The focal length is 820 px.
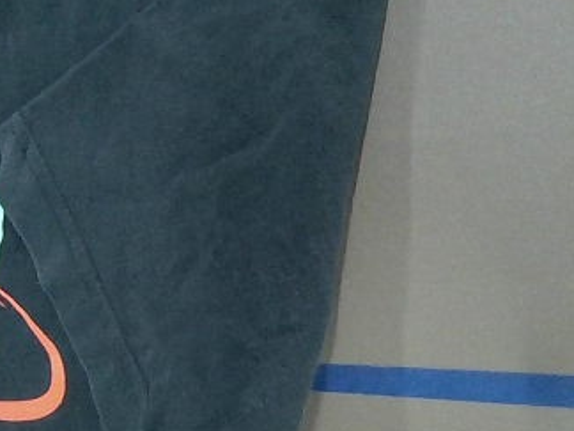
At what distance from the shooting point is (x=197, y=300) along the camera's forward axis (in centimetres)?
28.5

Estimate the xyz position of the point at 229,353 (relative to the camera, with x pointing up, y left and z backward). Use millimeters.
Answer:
(-46, 19, -270)

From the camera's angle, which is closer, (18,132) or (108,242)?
(108,242)

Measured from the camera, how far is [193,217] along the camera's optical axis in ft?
0.96

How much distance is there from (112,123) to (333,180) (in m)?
0.10

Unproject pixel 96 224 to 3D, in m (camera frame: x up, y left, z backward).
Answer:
(-0.003, 0.073, -0.313)

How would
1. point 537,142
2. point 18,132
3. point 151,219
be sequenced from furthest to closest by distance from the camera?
1. point 18,132
2. point 151,219
3. point 537,142

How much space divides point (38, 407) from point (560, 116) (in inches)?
8.69

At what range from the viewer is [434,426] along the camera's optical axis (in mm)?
259

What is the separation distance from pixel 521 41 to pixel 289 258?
9.9cm

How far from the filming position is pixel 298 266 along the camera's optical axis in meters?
0.27

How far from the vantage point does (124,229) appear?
30.7 cm

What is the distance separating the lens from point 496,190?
0.852 feet

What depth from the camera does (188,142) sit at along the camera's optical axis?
300mm

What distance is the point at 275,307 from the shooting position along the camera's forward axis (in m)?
0.27

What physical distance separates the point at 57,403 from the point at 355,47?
0.18 m

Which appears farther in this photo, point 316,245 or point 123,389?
point 123,389

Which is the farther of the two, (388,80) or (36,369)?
(36,369)

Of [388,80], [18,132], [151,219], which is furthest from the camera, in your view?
[18,132]

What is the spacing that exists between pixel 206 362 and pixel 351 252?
6.2cm

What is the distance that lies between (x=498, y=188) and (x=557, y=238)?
2.4cm

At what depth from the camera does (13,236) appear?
1.092 feet

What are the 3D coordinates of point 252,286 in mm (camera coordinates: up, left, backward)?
(-24, 12, -274)
